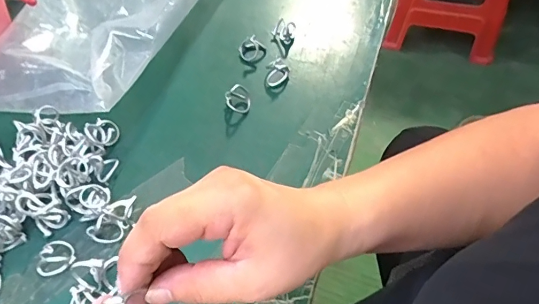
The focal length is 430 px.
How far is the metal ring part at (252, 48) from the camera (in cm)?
45.4
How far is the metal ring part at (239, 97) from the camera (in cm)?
40.7
